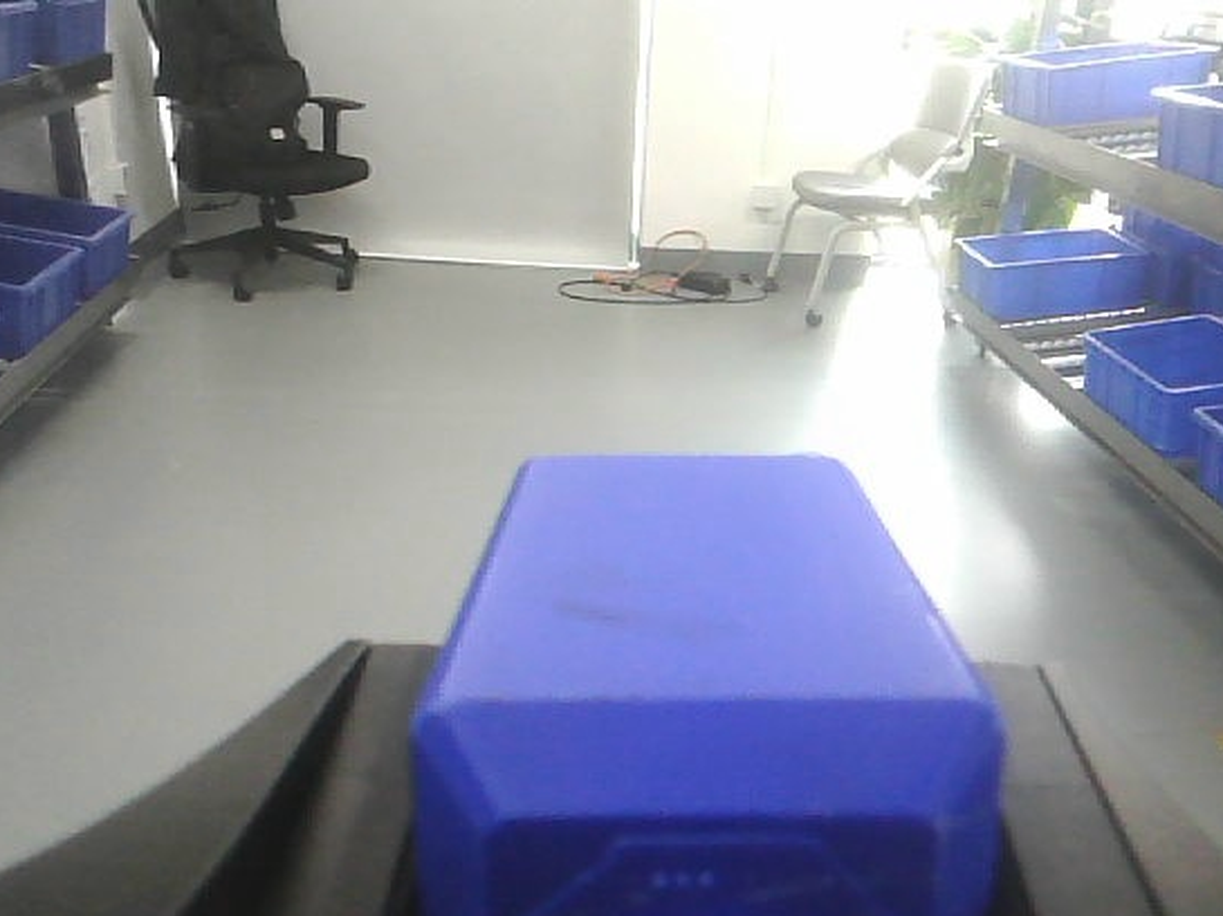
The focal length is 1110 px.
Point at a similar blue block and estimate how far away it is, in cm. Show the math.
Position in the image: (707, 742)
Edge pixels: (416, 766), (999, 766)
Apparent span = 999 − 416 = 583 px
Physical span ≈ 4.1 cm
Distance from the camera = focal length × physical span / apparent span = 1110 × 4.1 / 583 = 7.8 cm
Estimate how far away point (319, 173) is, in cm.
339.5
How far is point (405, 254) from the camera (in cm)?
390.6
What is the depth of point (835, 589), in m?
0.093
